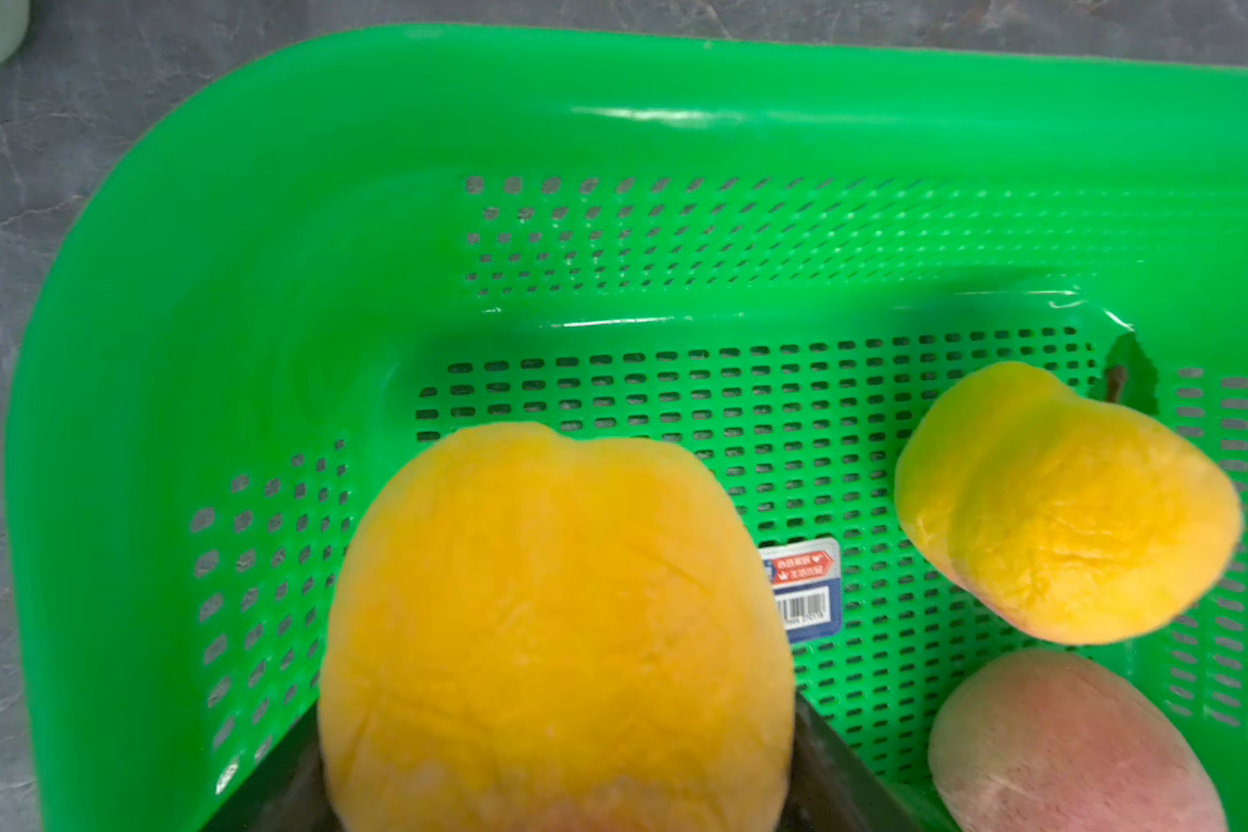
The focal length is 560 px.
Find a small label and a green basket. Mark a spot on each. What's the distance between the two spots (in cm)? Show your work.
Small label: at (806, 565), depth ≈ 20.6 cm
Green basket: at (706, 245), depth ≈ 14.5 cm
Difference across the image ≈ 10.8 cm
Depth difference = 20.6 − 14.5 = 6.1 cm
Distance = √(difference across the image² + depth difference²) = √(10.8² + 6.1²) = 12.4 cm
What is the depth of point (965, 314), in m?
0.216
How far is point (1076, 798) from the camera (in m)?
0.167
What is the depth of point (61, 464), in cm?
7.7
